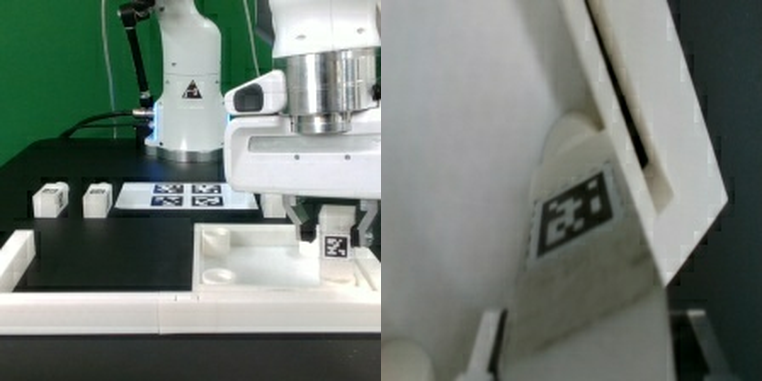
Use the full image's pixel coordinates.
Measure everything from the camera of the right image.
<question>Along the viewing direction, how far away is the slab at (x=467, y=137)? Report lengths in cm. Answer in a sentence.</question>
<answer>The slab at (x=467, y=137) is at a depth of 13.1 centimetres.</answer>
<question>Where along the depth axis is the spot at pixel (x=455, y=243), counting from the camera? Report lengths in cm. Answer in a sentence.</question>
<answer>The distance between the camera and the spot at pixel (x=455, y=243) comes out to 14.1 centimetres.</answer>
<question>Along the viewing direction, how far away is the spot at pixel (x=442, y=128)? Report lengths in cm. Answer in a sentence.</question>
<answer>The scene depth at the spot at pixel (x=442, y=128) is 12.9 centimetres.</answer>
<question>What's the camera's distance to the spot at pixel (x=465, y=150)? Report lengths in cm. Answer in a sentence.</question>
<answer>The z-distance from the camera to the spot at pixel (x=465, y=150) is 13.2 centimetres.</answer>
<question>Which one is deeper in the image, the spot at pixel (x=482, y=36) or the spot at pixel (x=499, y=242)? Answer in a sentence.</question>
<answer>When the spot at pixel (x=499, y=242) and the spot at pixel (x=482, y=36) are compared by camera distance, the farther is the spot at pixel (x=499, y=242).</answer>
